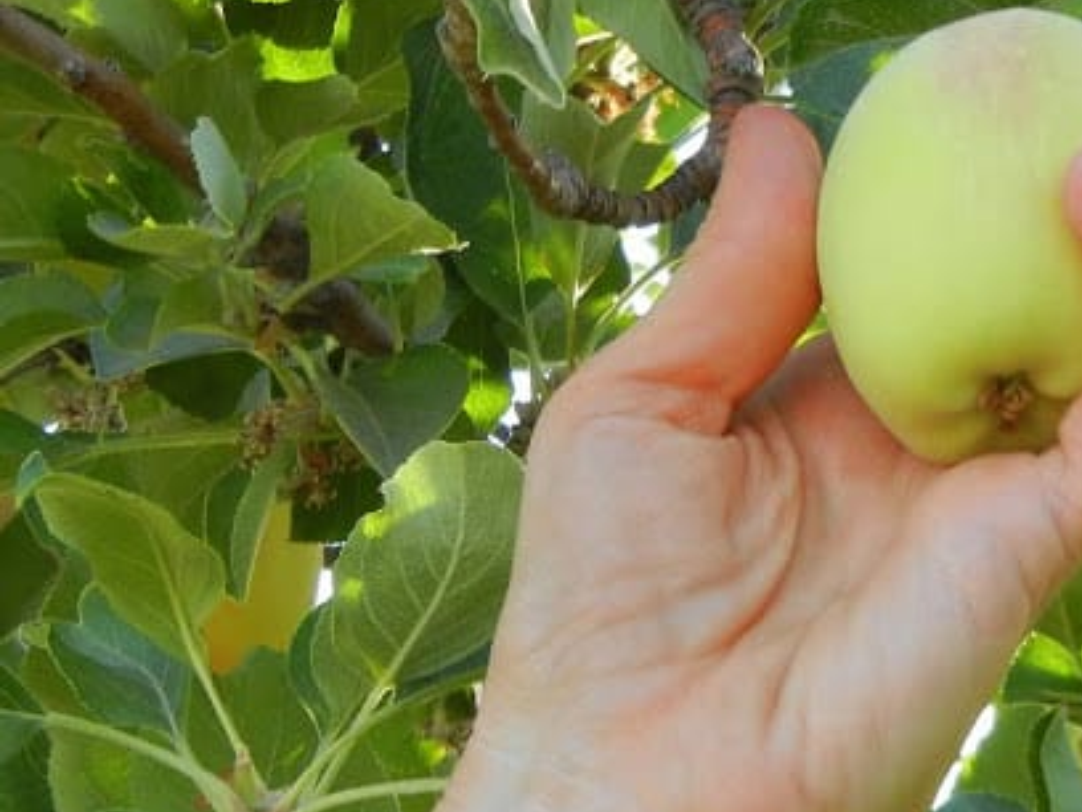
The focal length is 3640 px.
Determine whether the green apple seen at (985, 221) is positioned at a distance of less than 30 cm from the camera.
no
Depth estimate for point (393, 232), please. A rough figure will do.
67 cm
What's the camera's distance to point (99, 41)? A rough figure will do.
71 cm
Range to point (918, 691)? A rough figure will do.
58 cm
How far away from the viewer does point (709, 396) sit? A rough figure will do.
62 cm
Could you work out the distance between point (918, 691) and the green apple seen at (985, 221)? A rough figure will do.
8 cm
